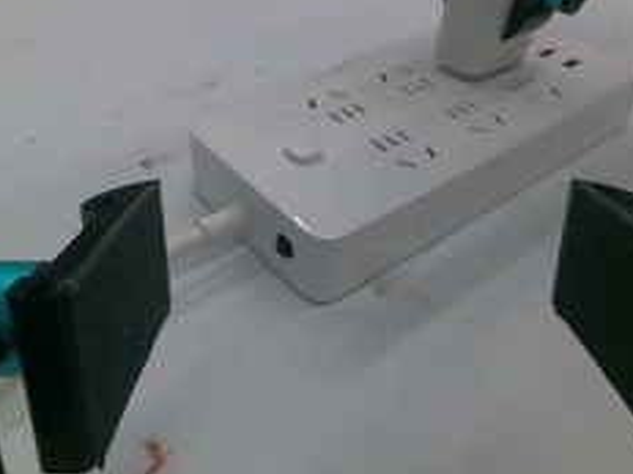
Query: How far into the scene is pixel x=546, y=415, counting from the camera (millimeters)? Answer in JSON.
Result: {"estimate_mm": 178}
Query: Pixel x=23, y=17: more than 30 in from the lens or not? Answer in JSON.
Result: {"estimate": false}
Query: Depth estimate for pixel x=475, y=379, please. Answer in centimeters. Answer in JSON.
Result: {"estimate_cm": 18.6}
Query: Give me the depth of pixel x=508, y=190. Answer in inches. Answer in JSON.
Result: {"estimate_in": 9.9}
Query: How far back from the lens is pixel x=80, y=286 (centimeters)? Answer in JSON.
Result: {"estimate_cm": 7.3}
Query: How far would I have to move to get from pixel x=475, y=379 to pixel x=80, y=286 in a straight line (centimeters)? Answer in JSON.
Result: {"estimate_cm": 14.3}
